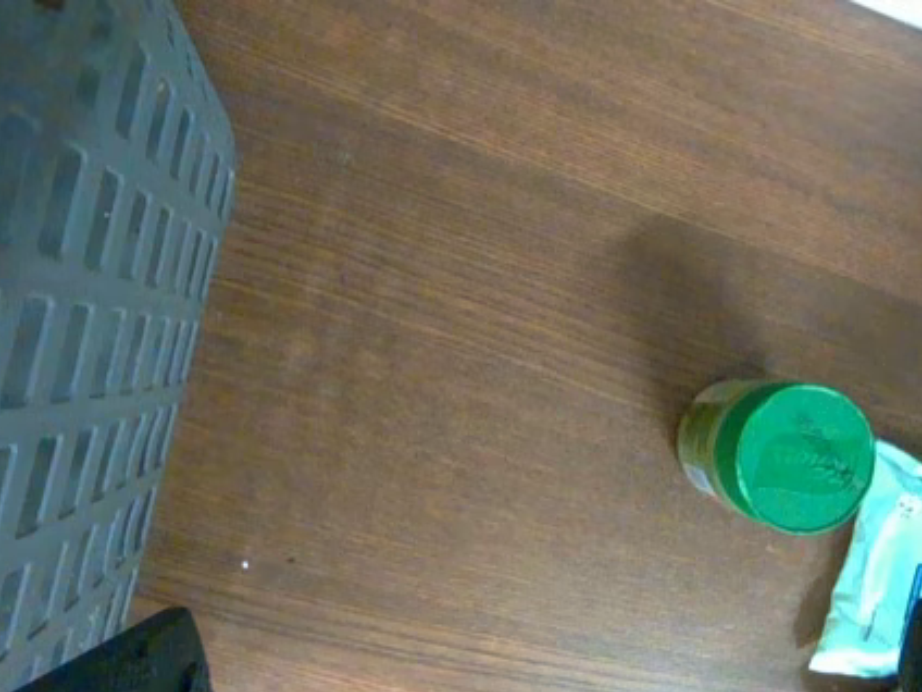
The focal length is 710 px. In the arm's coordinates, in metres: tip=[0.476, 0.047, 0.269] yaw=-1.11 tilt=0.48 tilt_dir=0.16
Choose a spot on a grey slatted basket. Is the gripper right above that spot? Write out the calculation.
Grey slatted basket: pixel (51, 159)
Where the gripper would land: (476, 457)
Gap right in the picture ≈ -0.105 m
Gap up in the picture ≈ 0.086 m
Picture right, in the arm's axes = (cos(yaw), sin(yaw)) = (cos(-1.11), sin(-1.11)) = (0.445, -0.896)
Picture up, in the arm's axes = (-sin(yaw), cos(yaw)) = (0.896, 0.445)
Move = gap right * picture right + gap up * picture up = -0.105 * (0.445, -0.896) + 0.086 * (0.896, 0.445) = (0.030, 0.132) m
Target = tip + move = (0.476, 0.047) + (0.030, 0.132) = (0.506, 0.179) m
Length of the move = sqrt(0.030^2 + 0.132^2) = 0.135 m
Lined up (within 0.02 m)? 0.135 >= 0.02, so no
